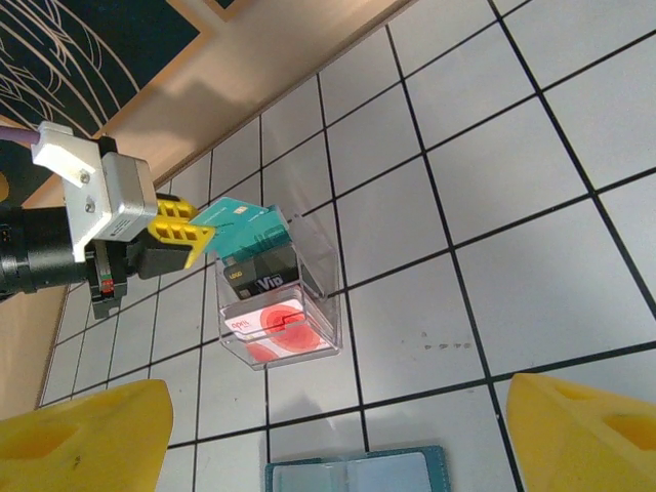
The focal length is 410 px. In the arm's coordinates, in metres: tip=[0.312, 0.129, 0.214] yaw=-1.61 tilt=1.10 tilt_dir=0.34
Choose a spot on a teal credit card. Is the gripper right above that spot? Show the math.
Teal credit card: pixel (249, 230)
Going straight down, the gripper lands at: (542, 443)
Gap right in the picture: about -0.184 m
Gap up in the picture: about 0.180 m
Picture right, in the arm's axes = (cos(yaw), sin(yaw)) = (cos(-1.61), sin(-1.61)) = (-0.039, -0.999)
Picture up, in the arm's axes = (-sin(yaw), cos(yaw)) = (0.999, -0.039)
Move = gap right * picture right + gap up * picture up = -0.184 * (-0.039, -0.999) + 0.180 * (0.999, -0.039) = (0.187, 0.177) m
New position = tip + move = (0.312, 0.129) + (0.187, 0.177) = (0.499, 0.306) m
Length of the move = sqrt(0.187^2 + 0.177^2) = 0.257 m
Lined up (within 0.02 m)? 0.257 >= 0.02, so no
